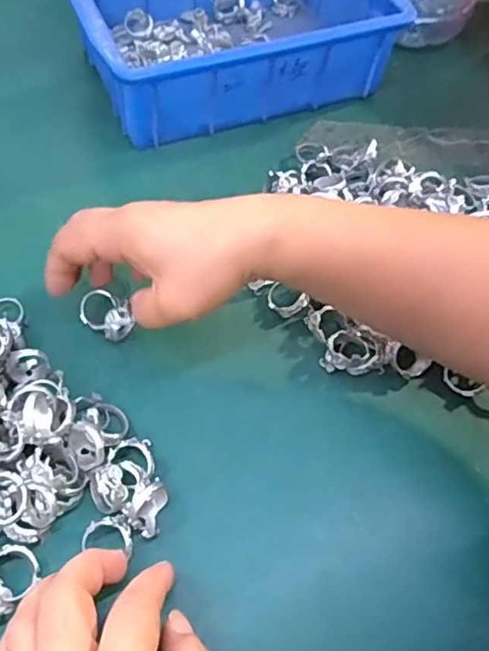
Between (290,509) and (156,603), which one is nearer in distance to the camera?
(156,603)

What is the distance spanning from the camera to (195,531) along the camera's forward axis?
0.296m

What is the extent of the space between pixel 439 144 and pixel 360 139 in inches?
2.53

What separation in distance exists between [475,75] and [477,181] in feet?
0.507

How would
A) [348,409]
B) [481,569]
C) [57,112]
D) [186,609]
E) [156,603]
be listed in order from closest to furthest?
[156,603] → [186,609] → [481,569] → [348,409] → [57,112]

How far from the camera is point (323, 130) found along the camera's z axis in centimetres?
48.0

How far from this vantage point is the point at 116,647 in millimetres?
214

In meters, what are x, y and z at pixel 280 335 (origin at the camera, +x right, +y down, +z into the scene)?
(0.022, 0.007, 0.368)

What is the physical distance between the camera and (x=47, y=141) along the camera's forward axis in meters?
0.449

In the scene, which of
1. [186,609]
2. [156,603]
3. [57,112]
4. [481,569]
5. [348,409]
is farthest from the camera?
[57,112]

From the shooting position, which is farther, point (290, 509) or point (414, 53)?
point (414, 53)

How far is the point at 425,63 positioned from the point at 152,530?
18.82 inches

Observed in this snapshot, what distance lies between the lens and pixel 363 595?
0.947 feet

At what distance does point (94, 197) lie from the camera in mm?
423

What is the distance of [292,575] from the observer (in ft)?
0.948

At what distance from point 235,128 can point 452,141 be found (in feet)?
0.579

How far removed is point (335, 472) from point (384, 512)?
0.032 m

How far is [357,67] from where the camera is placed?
0.469 m

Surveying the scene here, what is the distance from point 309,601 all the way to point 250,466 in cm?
7.4

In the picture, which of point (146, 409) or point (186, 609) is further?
point (146, 409)

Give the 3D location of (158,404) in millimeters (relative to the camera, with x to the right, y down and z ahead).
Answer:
(-51, 47, 334)

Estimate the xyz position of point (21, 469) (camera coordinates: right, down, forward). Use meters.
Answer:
(-0.113, 0.073, 0.280)

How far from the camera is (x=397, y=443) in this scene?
340 millimetres
